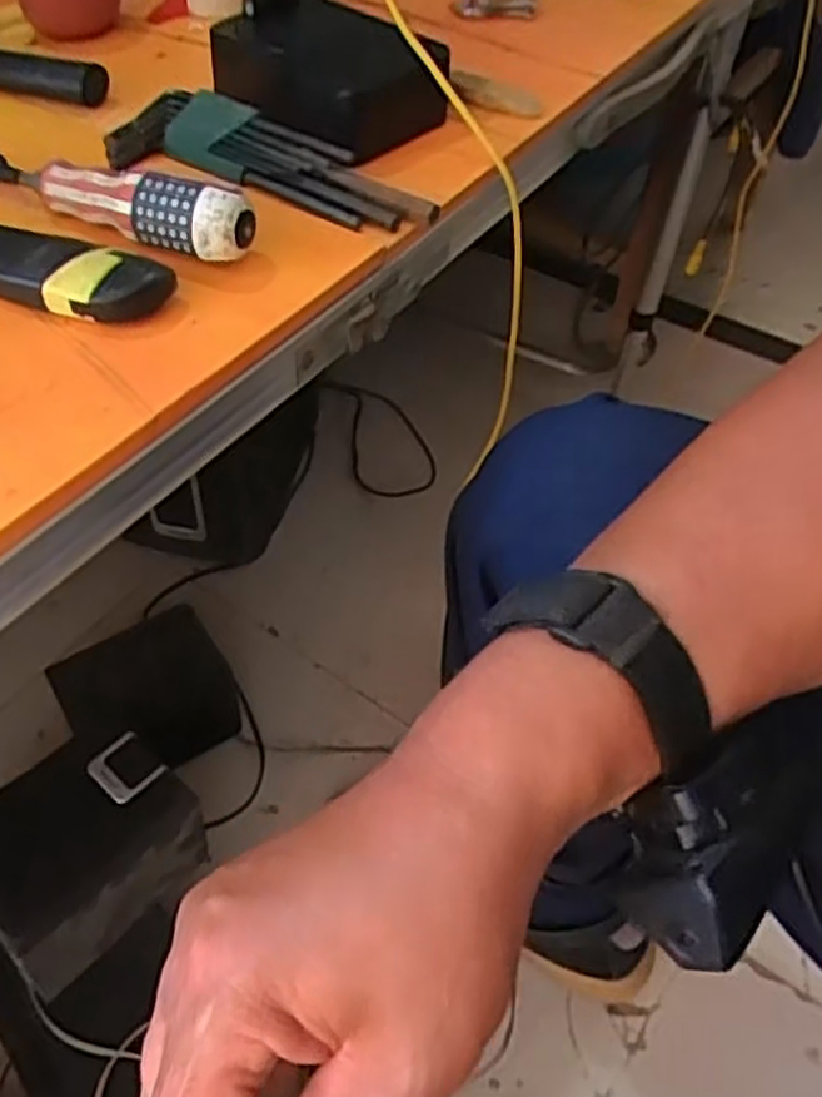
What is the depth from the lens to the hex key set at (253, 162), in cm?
45.9
